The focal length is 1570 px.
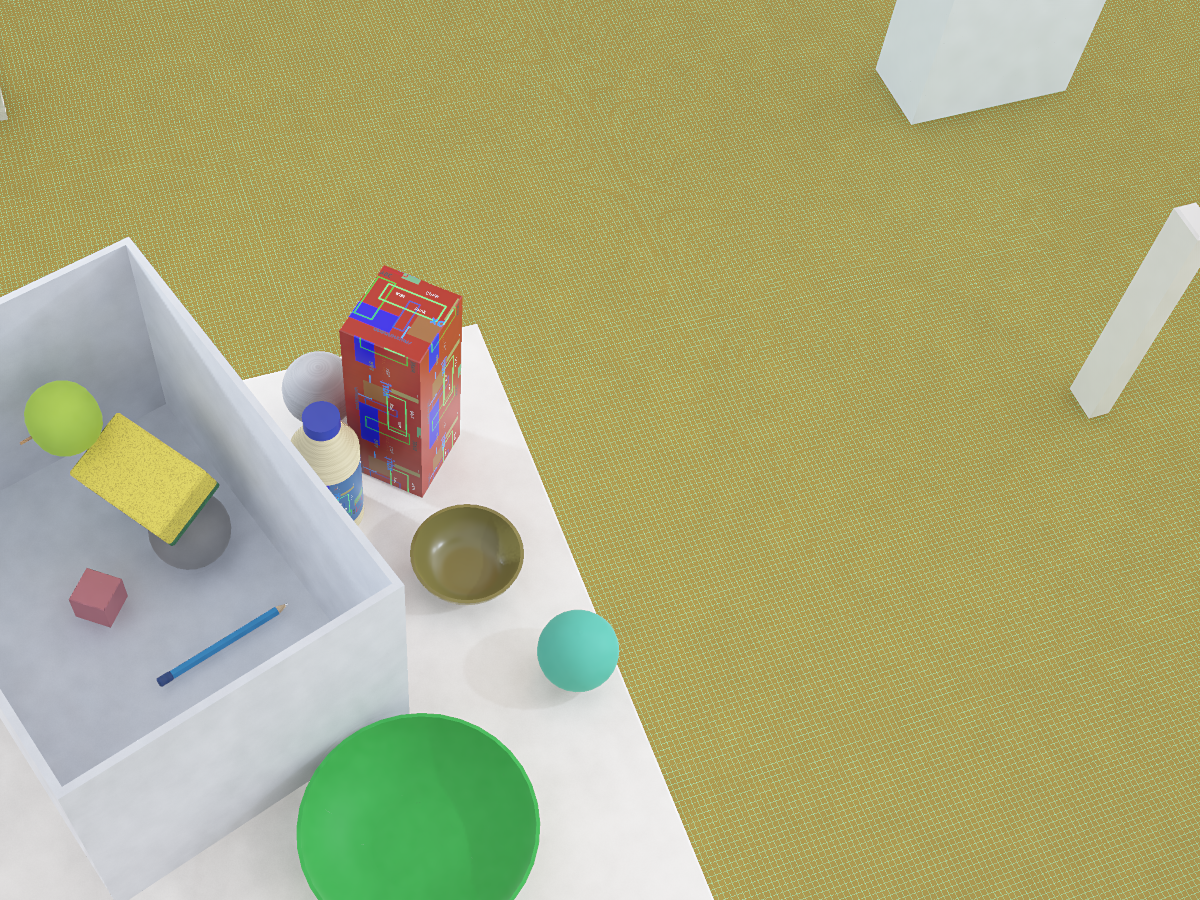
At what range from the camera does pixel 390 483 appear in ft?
4.52

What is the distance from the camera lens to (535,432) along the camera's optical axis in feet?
8.26

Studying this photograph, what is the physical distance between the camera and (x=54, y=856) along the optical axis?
117.7cm

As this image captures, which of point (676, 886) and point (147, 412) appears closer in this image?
point (676, 886)

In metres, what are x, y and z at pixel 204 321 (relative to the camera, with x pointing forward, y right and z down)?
(2.581, -0.652, -0.212)

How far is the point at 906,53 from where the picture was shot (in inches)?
114.94

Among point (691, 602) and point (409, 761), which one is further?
point (691, 602)

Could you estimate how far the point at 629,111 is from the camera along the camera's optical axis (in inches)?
115.37

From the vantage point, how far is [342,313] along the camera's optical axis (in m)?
2.61

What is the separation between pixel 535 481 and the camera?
1.40 m

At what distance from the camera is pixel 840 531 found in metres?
2.46

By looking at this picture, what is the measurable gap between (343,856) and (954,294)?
1859 mm

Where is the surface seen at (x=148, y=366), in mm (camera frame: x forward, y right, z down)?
(1349, -389, -72)

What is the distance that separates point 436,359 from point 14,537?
0.40 meters

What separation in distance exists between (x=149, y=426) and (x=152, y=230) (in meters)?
1.39

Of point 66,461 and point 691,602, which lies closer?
point 66,461

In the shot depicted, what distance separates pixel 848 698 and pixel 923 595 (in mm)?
221
